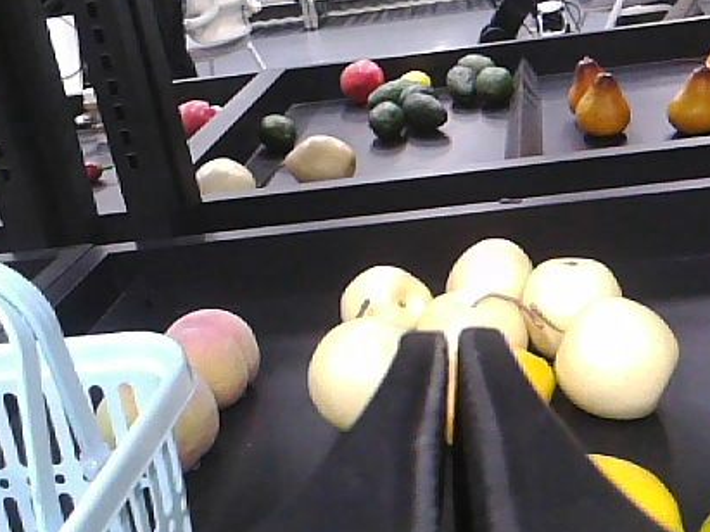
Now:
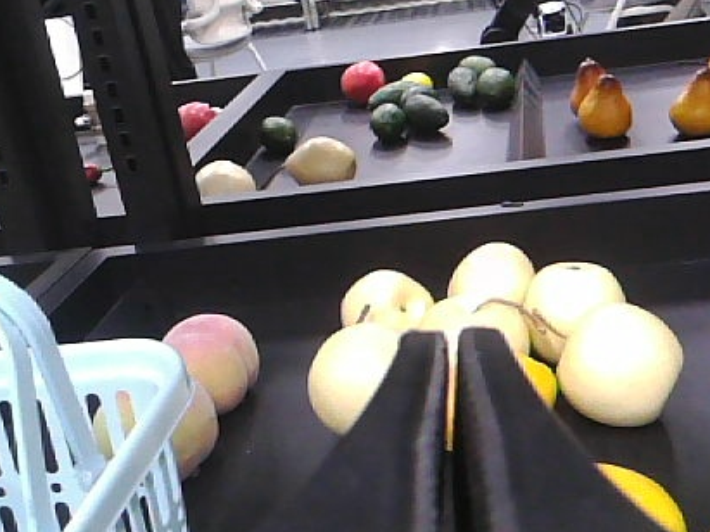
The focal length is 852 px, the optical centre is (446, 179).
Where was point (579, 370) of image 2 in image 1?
[576, 364]
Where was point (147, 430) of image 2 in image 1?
[149, 423]
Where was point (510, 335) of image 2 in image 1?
[509, 333]
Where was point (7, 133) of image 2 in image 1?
[9, 131]
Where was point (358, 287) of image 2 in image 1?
[357, 282]
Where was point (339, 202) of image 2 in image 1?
[338, 200]
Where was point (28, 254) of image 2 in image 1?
[30, 251]
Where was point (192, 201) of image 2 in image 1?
[192, 198]
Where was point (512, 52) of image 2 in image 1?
[510, 51]
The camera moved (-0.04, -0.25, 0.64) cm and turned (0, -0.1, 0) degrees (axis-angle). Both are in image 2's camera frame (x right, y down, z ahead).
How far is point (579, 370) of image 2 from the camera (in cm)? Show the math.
In image 1: (576, 364)
Lens distortion: small
Corrected for the turn = (576, 364) rotated by (0, 0.1, 0) degrees = (578, 364)
Shift in y = 364 − 370 = -6 px, too small to triangulate
Depth by eye ≈ 56.6 cm
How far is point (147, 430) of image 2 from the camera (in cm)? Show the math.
In image 1: (149, 423)
Lens distortion: small
Corrected for the turn = (149, 423) rotated by (0, 0.1, 0) degrees = (151, 423)
Shift in y = 423 − 430 = -7 px, too small to triangulate
Depth by eye ≈ 38.5 cm
